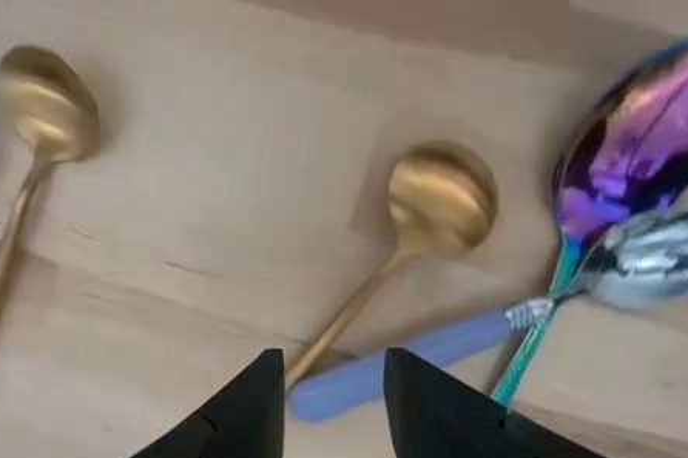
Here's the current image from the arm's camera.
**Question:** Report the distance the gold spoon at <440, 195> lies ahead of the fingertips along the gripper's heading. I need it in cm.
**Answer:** 7.6 centimeters

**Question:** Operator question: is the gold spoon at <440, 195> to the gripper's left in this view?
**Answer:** no

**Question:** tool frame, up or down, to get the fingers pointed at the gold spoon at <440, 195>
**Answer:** up

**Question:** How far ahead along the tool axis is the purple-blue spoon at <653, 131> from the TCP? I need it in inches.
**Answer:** 2.4 inches

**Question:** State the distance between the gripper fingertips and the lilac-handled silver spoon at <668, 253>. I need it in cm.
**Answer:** 12.3 centimeters

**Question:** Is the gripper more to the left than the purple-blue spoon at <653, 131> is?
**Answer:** yes

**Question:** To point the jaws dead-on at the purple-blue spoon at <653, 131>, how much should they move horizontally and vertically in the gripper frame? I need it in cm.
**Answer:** right: 9.8 centimeters, up: 4.4 centimeters

